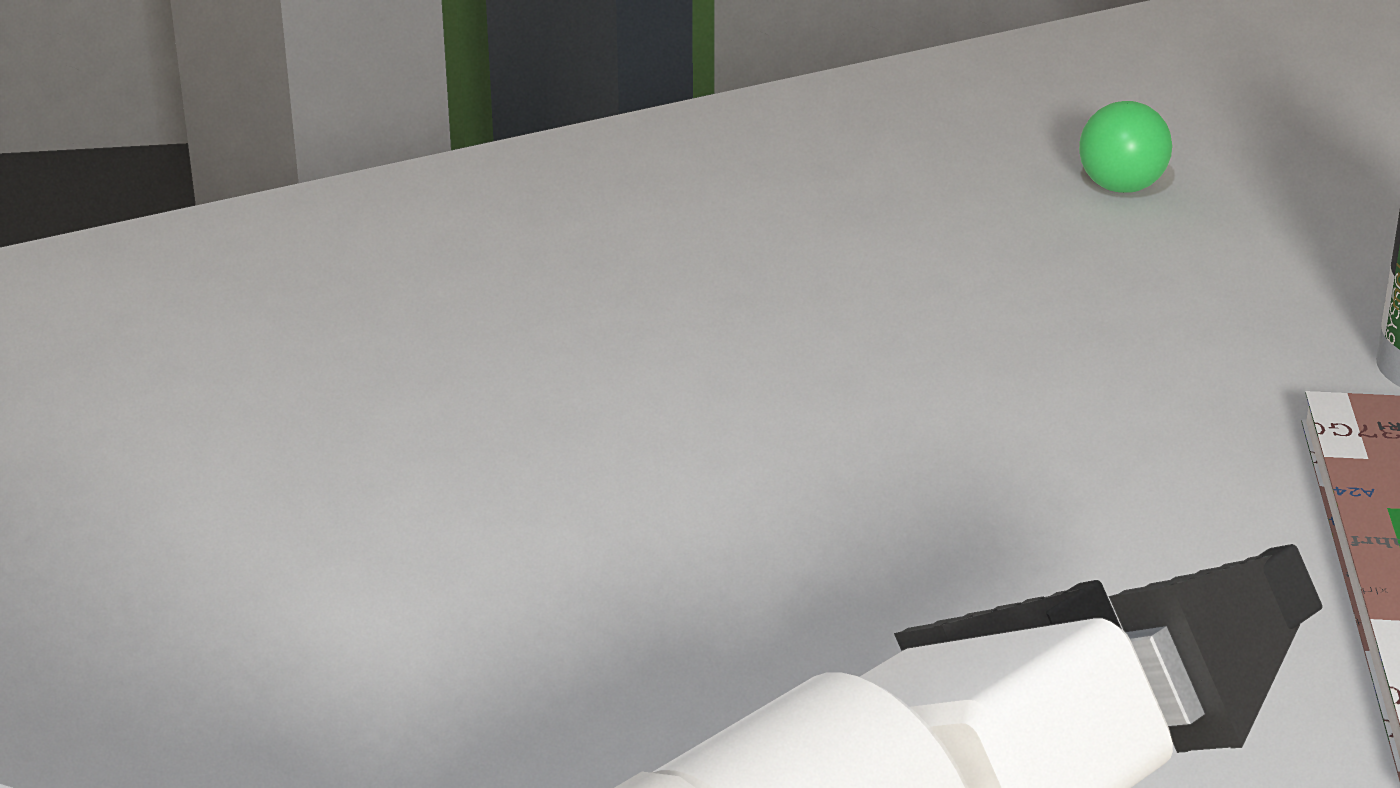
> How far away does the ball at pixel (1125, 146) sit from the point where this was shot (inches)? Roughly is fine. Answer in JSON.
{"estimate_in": 39}
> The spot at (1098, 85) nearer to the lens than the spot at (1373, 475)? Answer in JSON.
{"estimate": false}
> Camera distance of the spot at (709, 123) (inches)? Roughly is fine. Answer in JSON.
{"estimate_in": 43}
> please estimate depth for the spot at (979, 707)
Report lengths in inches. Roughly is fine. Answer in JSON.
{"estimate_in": 18}
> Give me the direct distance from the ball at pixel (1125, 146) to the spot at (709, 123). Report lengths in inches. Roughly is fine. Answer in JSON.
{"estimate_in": 9}
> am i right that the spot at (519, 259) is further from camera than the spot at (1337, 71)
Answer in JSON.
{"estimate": false}
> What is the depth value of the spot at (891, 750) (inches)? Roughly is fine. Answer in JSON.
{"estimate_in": 18}
